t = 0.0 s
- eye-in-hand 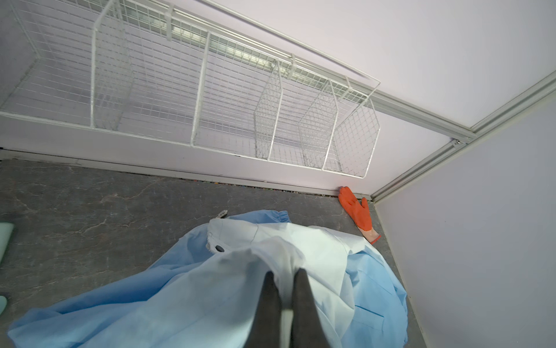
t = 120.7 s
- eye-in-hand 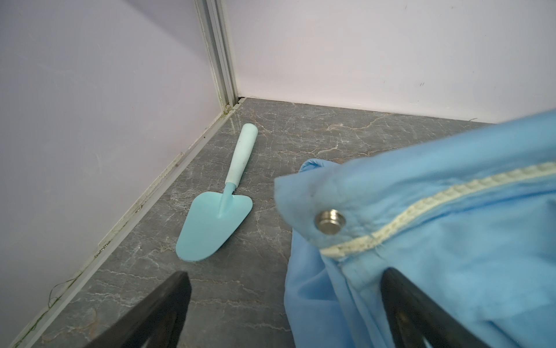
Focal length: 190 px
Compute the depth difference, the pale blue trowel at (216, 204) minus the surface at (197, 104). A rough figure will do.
Something like -16 cm.
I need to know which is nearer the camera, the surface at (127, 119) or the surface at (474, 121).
The surface at (127, 119), it seems.
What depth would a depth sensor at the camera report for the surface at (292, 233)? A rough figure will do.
Roughly 21 cm from the viewpoint.
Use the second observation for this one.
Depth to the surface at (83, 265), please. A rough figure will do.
I'd estimate 24 cm.
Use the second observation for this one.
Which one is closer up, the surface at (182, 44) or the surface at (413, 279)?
The surface at (413, 279) is in front.
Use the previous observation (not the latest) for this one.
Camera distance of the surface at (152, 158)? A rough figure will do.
The surface at (152, 158) sits about 53 cm away.
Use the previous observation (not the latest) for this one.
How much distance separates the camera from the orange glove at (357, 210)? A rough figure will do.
Looks like 76 cm.
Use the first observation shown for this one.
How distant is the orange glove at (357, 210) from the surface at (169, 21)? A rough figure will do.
Straight line: 74 cm.
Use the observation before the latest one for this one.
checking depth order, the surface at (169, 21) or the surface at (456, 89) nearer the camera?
the surface at (169, 21)
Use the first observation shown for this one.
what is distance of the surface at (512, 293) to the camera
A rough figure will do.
50 cm, roughly.
